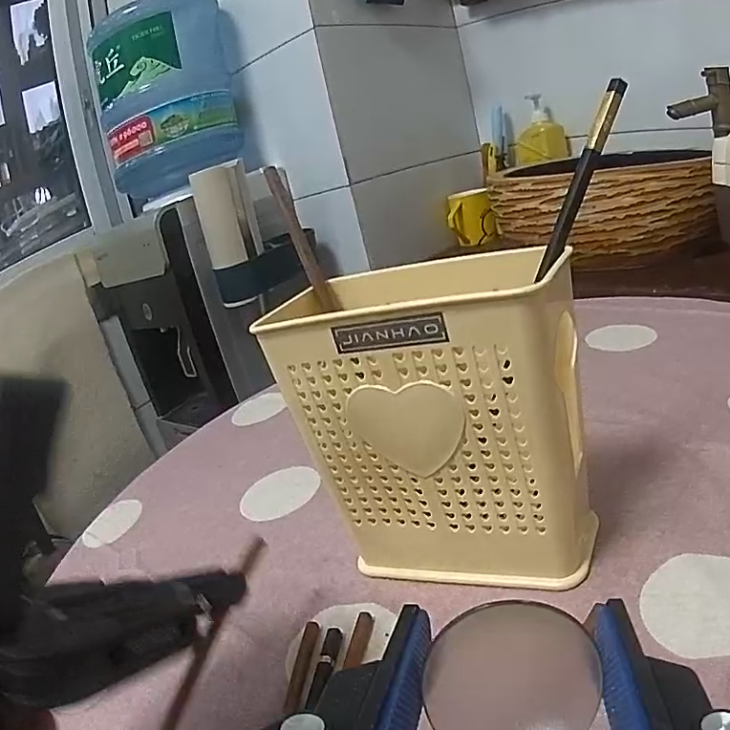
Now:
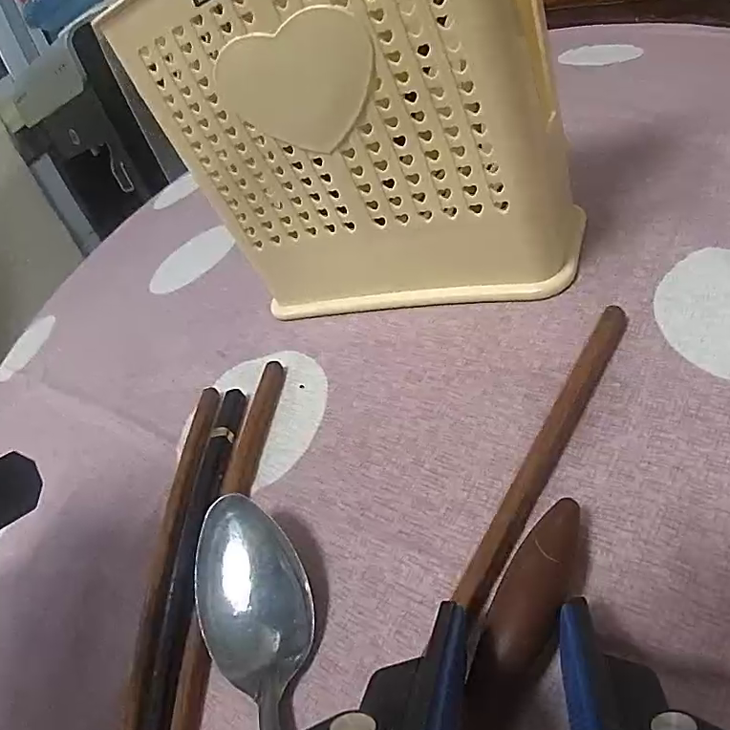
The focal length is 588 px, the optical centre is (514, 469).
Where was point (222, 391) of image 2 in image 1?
[323, 627]
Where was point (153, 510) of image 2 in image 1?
[267, 707]
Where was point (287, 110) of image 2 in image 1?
[398, 445]
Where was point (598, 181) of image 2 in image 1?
[610, 486]
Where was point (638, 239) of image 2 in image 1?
[634, 544]
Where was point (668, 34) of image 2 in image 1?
[679, 314]
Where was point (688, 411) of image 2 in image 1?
hidden
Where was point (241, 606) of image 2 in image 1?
out of view
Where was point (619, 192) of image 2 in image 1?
[624, 499]
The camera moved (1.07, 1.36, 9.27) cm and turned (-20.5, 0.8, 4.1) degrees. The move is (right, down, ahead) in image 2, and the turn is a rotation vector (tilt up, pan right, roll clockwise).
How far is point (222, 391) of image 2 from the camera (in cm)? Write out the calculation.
Same point in image 1: (323, 627)
Lens distortion: too large to triangulate
Depth by eye ≈ 21.5 cm
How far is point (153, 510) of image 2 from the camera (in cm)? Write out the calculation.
Same point in image 1: (267, 707)
Lens distortion: too large to triangulate
Depth by eye ≈ 18.4 cm
